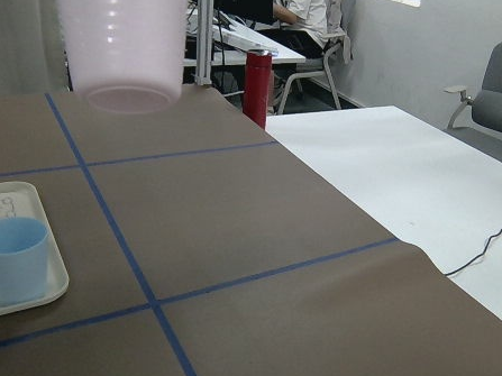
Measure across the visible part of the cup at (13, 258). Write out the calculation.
Real span ≈ 9.8 cm
Edges: (5, 218), (22, 300)
Span in pixels = √((22 - 5)² + (300 - 218)²) = 84 px
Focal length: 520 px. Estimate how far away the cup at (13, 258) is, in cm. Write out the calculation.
Depth = focal length · real span / span in pixels = 520 · 9.8 / 84 = 60.7 cm
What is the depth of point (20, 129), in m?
1.015
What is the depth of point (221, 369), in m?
0.558
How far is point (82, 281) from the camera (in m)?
0.655
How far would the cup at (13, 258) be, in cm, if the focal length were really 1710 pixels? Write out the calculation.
Depth = focal length · real span / span in pixels = 1710 · 9.8 / 84 = 199.5 cm
